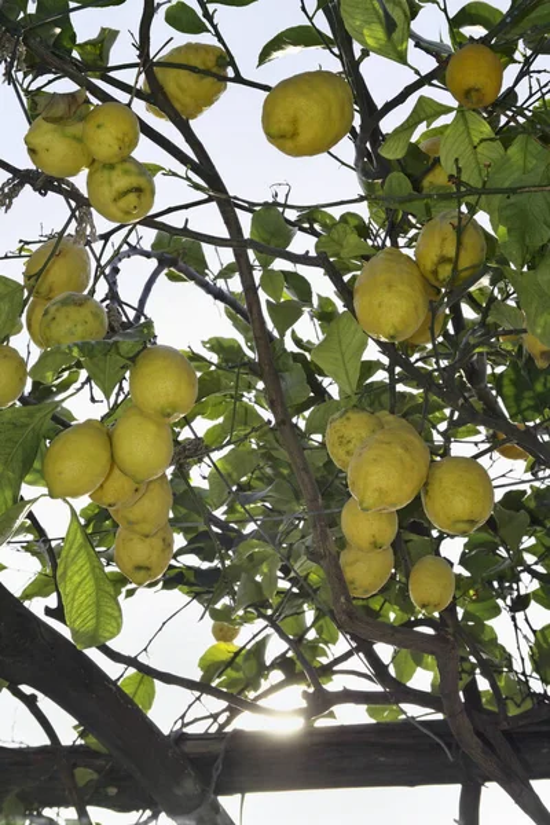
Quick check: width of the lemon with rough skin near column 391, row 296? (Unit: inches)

Around 2.6 in

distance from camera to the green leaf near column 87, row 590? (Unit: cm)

Around 135.4 cm

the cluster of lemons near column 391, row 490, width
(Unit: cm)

Around 14.2 cm

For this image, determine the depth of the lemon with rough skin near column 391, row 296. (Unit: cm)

Around 134.5 cm

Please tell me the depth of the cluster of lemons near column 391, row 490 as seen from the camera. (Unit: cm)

Around 132.6 cm

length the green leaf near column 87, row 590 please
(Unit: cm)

Around 12.4 cm

